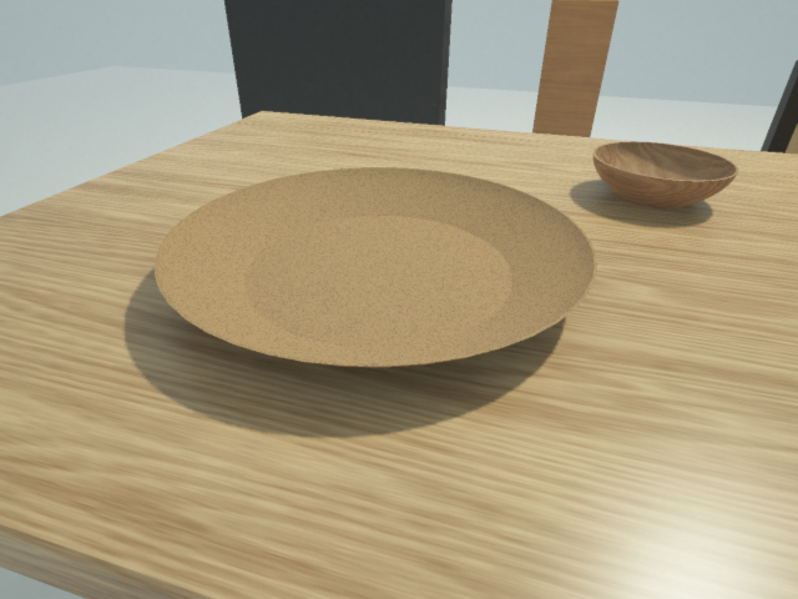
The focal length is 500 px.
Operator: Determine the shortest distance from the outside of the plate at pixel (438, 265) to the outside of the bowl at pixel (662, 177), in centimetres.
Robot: 8.7 centimetres
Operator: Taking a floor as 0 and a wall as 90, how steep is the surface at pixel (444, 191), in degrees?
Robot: 30 deg
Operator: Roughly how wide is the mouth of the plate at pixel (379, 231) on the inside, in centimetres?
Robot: 24.2 centimetres
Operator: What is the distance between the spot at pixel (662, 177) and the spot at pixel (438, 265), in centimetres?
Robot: 26.4 centimetres
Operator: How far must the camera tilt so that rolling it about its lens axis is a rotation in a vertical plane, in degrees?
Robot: 32 deg
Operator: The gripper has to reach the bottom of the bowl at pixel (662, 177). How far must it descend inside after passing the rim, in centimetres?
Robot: 2.9 centimetres
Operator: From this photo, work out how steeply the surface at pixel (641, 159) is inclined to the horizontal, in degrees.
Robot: 54 deg
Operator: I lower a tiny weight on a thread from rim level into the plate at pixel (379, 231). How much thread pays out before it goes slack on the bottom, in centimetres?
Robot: 2.4 centimetres
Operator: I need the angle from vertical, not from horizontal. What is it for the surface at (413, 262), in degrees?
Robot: 90 deg
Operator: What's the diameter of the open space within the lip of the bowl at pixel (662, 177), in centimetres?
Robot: 10.5 centimetres
